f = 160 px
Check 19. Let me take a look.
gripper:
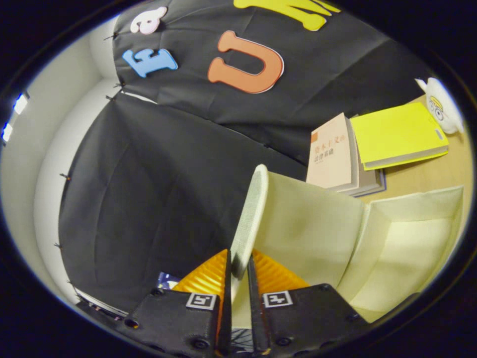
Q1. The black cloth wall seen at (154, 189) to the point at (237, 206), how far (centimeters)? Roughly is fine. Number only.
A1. 46

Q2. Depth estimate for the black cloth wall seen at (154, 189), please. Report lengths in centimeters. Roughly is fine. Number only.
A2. 76

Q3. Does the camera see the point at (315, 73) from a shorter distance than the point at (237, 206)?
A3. yes

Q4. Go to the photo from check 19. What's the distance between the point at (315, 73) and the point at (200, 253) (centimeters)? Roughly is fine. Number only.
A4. 110

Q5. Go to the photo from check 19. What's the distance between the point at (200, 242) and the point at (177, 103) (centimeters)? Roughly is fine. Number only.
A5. 90

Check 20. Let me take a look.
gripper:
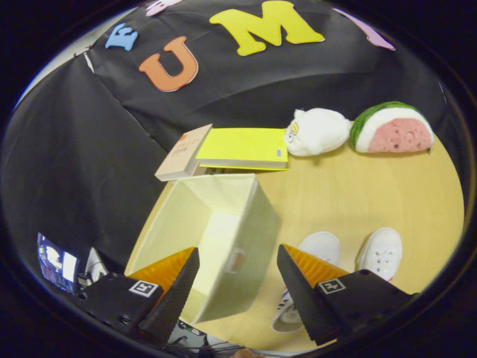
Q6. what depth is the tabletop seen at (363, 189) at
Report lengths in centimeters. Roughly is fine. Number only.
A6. 29

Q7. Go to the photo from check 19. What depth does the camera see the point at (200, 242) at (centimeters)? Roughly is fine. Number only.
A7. 80

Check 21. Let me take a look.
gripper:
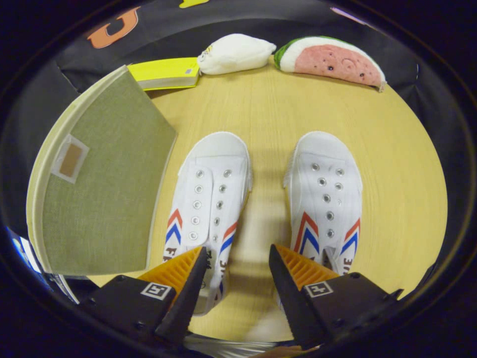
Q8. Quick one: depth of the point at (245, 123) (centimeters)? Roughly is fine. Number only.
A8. 25

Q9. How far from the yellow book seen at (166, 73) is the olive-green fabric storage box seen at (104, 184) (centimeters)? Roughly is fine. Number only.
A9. 33

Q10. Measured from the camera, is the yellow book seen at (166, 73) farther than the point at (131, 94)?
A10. yes

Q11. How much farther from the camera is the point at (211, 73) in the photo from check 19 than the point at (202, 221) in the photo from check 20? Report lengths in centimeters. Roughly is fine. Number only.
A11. 14

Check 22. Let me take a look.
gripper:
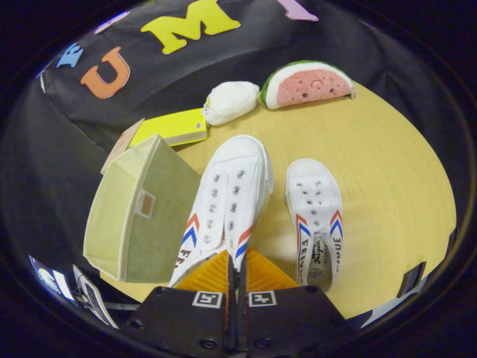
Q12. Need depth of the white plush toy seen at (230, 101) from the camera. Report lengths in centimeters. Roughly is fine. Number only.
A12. 40

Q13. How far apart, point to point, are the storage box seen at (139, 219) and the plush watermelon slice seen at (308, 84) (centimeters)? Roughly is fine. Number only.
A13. 50

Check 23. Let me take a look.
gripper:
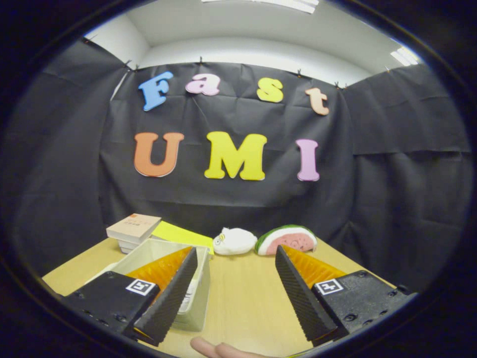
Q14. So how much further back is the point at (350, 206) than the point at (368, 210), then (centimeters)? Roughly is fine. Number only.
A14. 15

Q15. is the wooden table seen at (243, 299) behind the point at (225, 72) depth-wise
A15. no

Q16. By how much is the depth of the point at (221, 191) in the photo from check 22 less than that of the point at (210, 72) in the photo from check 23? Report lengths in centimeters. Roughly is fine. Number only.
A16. 70

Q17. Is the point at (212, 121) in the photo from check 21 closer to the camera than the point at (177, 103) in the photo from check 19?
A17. yes

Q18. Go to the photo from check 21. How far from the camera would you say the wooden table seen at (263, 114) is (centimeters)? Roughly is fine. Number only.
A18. 25

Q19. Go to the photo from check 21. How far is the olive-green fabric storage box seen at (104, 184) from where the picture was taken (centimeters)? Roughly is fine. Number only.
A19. 13

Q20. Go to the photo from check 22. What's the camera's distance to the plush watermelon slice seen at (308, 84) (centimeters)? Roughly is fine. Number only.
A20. 33

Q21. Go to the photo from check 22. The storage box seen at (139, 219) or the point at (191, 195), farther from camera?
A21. point at (191, 195)

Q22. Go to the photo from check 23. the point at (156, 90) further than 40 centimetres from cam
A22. yes

